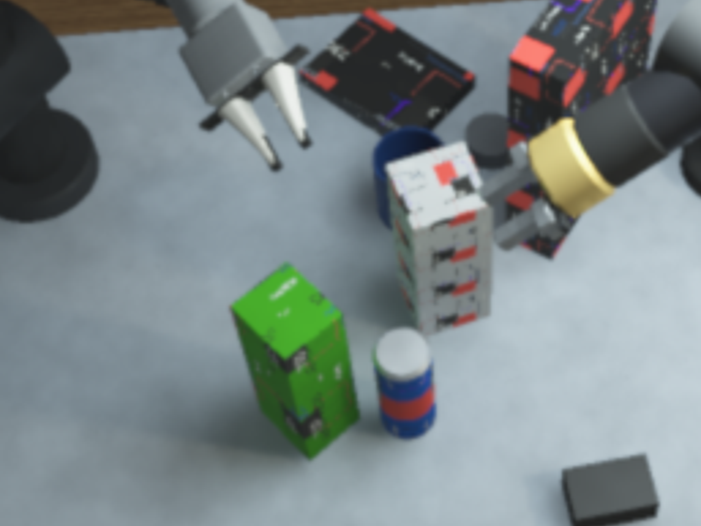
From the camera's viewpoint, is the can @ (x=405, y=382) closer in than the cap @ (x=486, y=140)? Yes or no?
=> Yes.
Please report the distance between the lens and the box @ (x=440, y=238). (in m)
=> 1.29
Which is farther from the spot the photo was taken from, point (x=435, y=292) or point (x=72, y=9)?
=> point (x=72, y=9)
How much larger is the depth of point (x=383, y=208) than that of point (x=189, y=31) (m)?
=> 0.29
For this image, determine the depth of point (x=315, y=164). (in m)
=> 1.56
